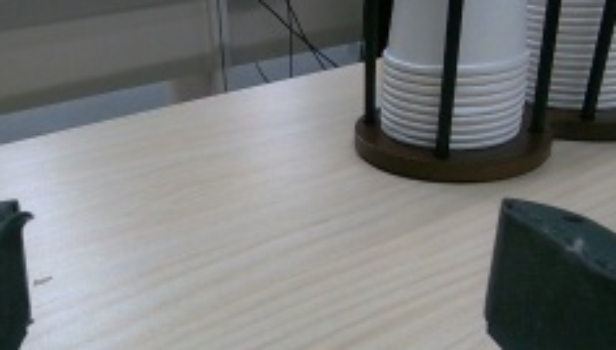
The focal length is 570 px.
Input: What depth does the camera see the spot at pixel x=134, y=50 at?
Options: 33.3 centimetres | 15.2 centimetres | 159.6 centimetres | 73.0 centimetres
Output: 159.6 centimetres
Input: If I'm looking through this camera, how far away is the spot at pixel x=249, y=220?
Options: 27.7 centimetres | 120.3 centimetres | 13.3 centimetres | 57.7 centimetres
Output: 27.7 centimetres
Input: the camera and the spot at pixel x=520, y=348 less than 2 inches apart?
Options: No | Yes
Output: No
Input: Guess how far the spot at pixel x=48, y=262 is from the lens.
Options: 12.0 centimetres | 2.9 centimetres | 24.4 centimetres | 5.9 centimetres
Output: 24.4 centimetres
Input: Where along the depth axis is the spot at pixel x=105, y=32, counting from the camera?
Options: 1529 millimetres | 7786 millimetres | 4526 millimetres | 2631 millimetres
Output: 1529 millimetres
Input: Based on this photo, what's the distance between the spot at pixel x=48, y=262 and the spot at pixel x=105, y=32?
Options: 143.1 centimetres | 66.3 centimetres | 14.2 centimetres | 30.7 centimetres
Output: 143.1 centimetres
